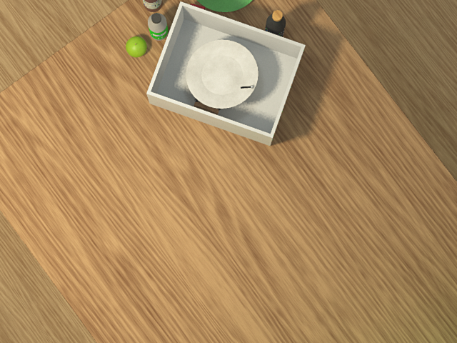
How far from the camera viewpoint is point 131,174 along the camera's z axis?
3.842 m

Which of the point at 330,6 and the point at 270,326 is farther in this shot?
the point at 330,6

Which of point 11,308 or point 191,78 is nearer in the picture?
point 191,78

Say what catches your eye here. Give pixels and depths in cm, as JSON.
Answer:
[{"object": "bottle", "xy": [275, 23], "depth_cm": 371.5}]

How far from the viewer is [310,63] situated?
388.9 centimetres

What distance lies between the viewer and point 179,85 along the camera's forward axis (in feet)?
12.711

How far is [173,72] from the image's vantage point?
3879mm

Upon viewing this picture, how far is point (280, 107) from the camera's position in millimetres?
3699

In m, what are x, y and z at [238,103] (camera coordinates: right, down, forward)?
(0.029, -0.207, 3.748)

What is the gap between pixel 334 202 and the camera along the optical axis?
3836 mm

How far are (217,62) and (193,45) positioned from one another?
0.453ft

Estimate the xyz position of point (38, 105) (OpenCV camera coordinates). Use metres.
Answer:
(-0.593, -0.207, 3.866)

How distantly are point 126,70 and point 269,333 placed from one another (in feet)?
3.061

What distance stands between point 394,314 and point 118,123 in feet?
3.405

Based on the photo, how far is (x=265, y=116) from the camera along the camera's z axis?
3.864m

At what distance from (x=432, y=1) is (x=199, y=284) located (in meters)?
1.601

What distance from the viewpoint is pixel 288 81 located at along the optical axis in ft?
12.724
